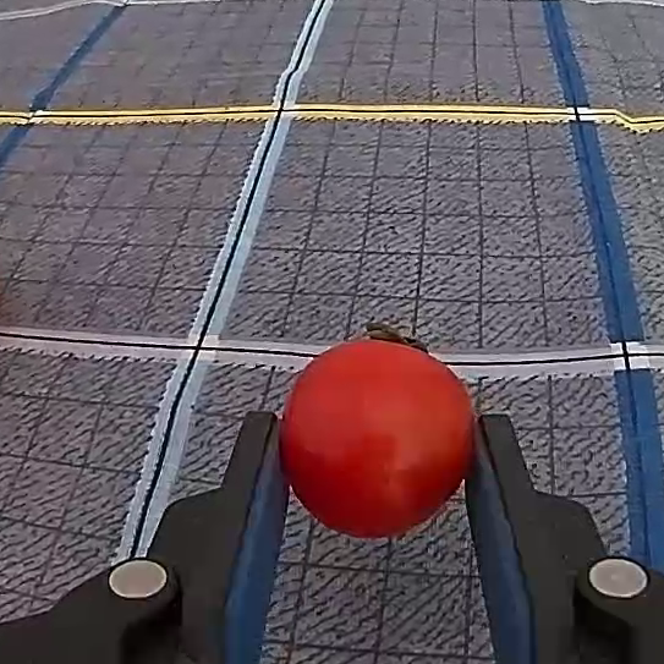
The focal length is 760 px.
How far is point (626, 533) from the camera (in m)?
0.138
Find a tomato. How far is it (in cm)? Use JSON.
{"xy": [378, 431], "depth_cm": 10.3}
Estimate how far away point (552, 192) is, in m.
0.219
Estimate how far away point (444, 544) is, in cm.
14.0
